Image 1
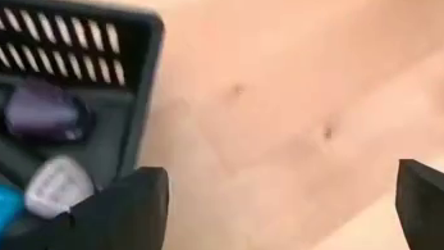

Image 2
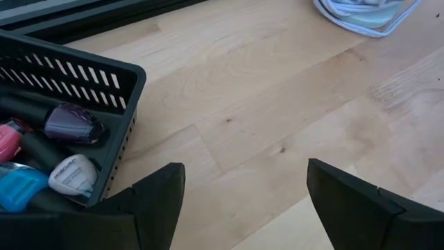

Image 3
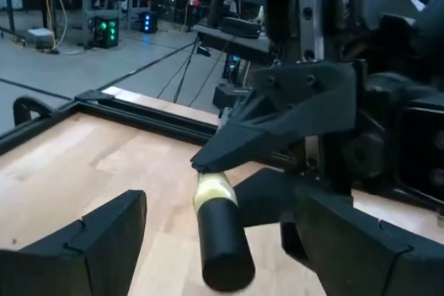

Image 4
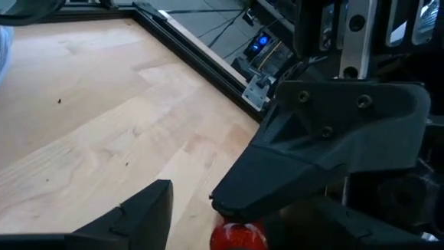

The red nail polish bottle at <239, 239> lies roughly 4.0 centimetres from the fingertips.
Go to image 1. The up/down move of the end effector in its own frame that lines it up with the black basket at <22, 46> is 1.6 centimetres up.
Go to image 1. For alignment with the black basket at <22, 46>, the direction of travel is left.
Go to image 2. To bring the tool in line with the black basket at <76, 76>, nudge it left.
